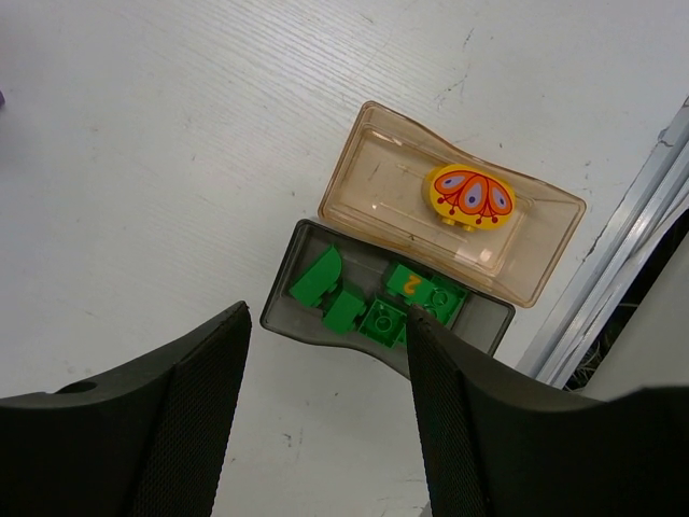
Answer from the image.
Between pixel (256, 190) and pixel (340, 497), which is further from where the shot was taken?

Pixel (340, 497)

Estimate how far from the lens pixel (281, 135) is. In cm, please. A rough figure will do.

32 cm

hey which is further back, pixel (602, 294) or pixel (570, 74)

Pixel (602, 294)

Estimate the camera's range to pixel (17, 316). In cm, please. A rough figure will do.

35 cm

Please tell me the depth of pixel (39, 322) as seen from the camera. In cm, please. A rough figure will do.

35 cm

